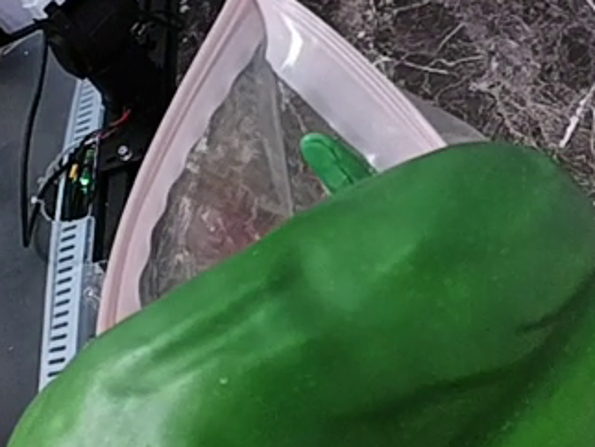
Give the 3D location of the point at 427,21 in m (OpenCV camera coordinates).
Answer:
(0.119, -0.182, 0.546)

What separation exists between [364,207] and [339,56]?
0.256ft

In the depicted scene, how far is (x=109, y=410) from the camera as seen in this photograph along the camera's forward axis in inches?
2.37

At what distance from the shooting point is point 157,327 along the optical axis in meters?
0.07

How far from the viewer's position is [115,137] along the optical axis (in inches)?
23.68

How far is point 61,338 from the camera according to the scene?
50.7 cm

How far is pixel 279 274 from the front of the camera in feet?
0.22

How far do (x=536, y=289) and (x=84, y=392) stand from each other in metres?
0.05

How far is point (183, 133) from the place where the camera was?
0.15 meters

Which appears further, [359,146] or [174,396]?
[359,146]

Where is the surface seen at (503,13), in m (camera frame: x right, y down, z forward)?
(0.184, -0.183, 0.520)

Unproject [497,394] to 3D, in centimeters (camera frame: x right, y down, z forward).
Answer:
(2.1, 1.9, 6.5)

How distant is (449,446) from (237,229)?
0.10 m

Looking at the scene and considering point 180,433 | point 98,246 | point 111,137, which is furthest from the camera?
point 111,137

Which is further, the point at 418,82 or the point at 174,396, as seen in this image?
the point at 418,82

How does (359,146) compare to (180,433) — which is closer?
(180,433)

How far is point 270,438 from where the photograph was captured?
0.191ft

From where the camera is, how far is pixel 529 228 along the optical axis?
70 mm

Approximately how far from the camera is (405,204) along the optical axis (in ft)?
0.23

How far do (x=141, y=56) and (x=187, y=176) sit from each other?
47.1cm

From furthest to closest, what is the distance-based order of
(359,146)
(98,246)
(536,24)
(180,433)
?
(98,246) > (536,24) > (359,146) > (180,433)

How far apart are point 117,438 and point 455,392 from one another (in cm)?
3.4

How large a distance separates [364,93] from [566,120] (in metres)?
0.37
